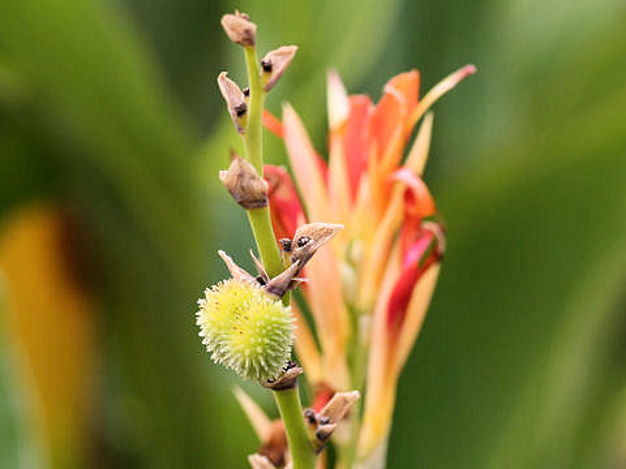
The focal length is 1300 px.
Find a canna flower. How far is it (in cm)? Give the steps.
Position in the image: (369, 241)
Edge pixels: (361, 460), (365, 97)
Span in pixels = √((365 − 361)² + (460 − 97)²) = 363 px
Real span ≈ 10.2 cm
Depth = focal length × real span / span in pixels = 1300 × 10.2 / 363 = 36.5 cm
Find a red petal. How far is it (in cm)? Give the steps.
Position in the image: (411, 276)
Edge pixels: (389, 327), (429, 231)
Span in pixels = √((429 − 389)² + (327 − 231)²) = 104 px
Real span ≈ 2.8 cm
Depth = focal length × real span / span in pixels = 1300 × 2.8 / 104 = 35.0 cm
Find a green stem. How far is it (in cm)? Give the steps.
Position in the image: (257, 162)
Edge pixels: (249, 47), (270, 276)
Span in pixels = √((270 − 249)² + (276 − 47)²) = 230 px
Real span ≈ 4.8 cm
Depth = focal length × real span / span in pixels = 1300 × 4.8 / 230 = 27.1 cm
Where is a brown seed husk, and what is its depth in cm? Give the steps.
Position in the image: (232, 99)
Edge pixels: (223, 72), (243, 132)
Span in pixels = √((243 − 223)² + (132 − 72)²) = 63 px
Real span ≈ 1.3 cm
Depth = focal length × real span / span in pixels = 1300 × 1.3 / 63 = 26.8 cm
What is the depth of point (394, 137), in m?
0.351
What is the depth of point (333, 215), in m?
0.369
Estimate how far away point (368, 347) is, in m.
0.369
